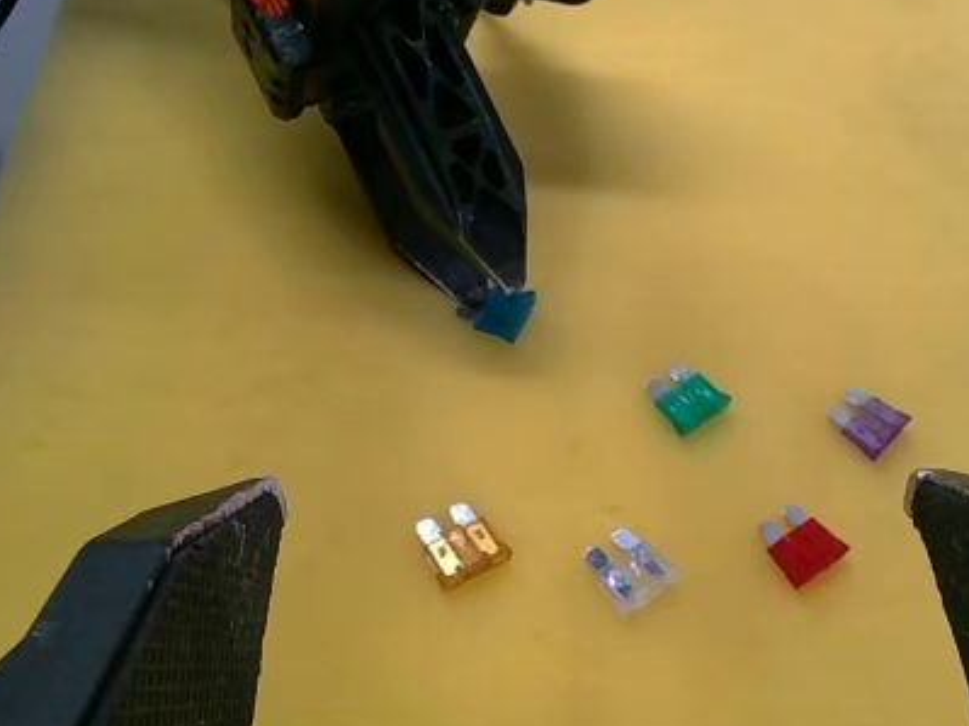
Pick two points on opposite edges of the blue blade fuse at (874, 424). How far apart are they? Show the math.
True span ≈ 1.9 cm
Edges: (844, 398), (893, 441)
Span in the image = √((893 - 844)² + (441 - 398)²) = 65 px
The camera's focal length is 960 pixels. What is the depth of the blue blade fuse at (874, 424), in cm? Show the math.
Distance = focal length · true span / span in the image = 960 · 1.9 / 65 = 28.1 cm
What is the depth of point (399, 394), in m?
0.254
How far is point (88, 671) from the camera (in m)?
0.063
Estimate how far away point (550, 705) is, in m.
0.218
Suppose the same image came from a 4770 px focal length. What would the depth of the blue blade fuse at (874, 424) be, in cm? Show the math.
Distance = focal length · true span / span in the image = 4770 · 1.9 / 65 = 139.4 cm
